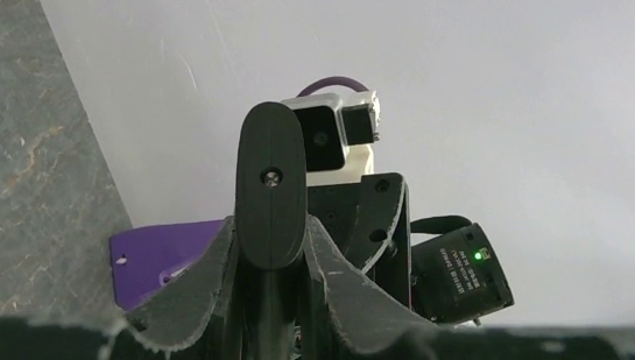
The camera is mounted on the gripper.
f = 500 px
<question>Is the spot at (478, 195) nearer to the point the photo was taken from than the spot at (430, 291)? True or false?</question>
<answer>False</answer>
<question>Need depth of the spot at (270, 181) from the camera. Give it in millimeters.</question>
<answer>Approx. 104 mm</answer>
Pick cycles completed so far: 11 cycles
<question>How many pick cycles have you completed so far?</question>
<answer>11 cycles</answer>
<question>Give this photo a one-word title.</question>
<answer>Machinery</answer>
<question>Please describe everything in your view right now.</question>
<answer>A black gripper-like mechanism fills the lower middle of the view, with a silver and black device, a purple part and a black cylindrical unit with a small lit light around it. Behind them is a plain pale grey surface, with a darker, marbled grey surface on the left.</answer>
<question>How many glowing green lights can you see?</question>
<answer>Just one.</answer>
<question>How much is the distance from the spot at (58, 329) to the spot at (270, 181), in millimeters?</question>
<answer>Approx. 71 mm</answer>
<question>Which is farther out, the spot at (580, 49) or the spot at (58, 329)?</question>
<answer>The spot at (580, 49)</answer>
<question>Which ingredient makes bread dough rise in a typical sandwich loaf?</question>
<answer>Yeast</answer>
